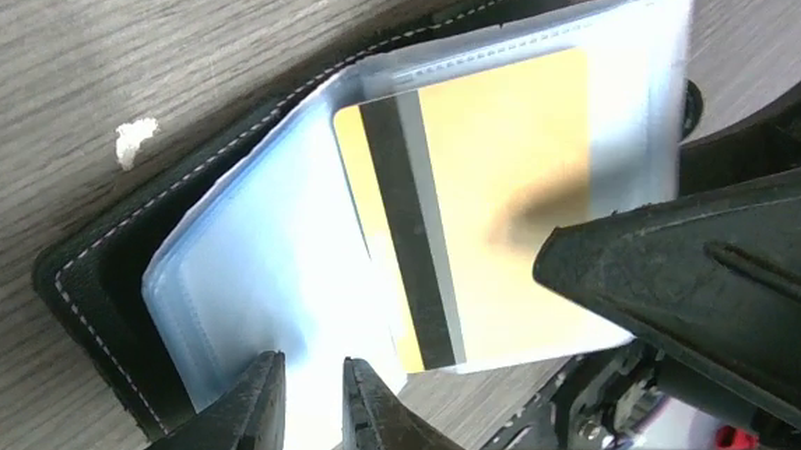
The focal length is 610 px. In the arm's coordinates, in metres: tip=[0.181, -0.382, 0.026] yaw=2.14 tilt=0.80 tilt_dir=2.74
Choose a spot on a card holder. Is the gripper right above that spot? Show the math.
Card holder: at (90, 267)
Going straight down, the gripper lands at: (290, 356)
Error right in the image ≈ -0.045 m
Error up in the image ≈ 0.037 m
Image right, in the arm's axes = (cos(yaw), sin(yaw)) = (cos(2.14), sin(2.14)) = (-0.539, 0.842)
Image up, in the arm's axes = (-sin(yaw), cos(yaw)) = (-0.842, -0.539)
Move = error right × image right + error up × image up = -0.045 × (-0.539, 0.842) + 0.037 × (-0.842, -0.539) = (-0.007, -0.058) m
Target = tip + move = (0.181, -0.382) + (-0.007, -0.058) = (0.174, -0.440) m
Length of the move = √((-0.007)² + (-0.058)²) = 0.058 m
Lined up (within 0.02 m)? 0.058 ≥ 0.02, so no
